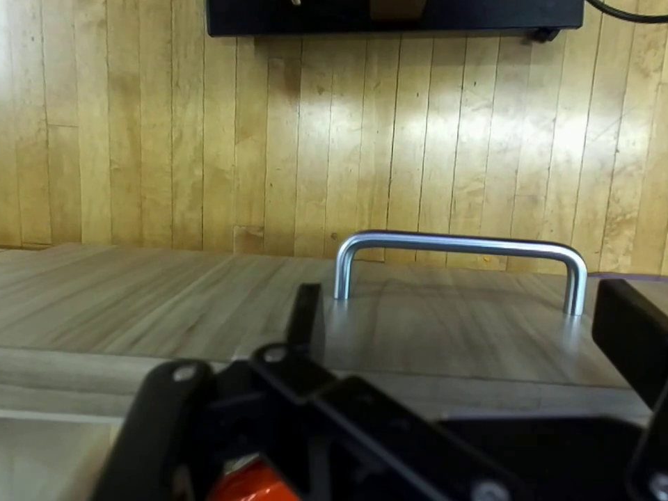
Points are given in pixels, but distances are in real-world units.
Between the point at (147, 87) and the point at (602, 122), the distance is 82.4 centimeters.
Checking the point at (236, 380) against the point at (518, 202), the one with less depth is the point at (236, 380).
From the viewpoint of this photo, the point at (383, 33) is 82.6 centimeters away.
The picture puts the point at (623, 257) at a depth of 92.6 centimeters.
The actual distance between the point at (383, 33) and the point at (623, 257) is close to 60.0 centimeters.
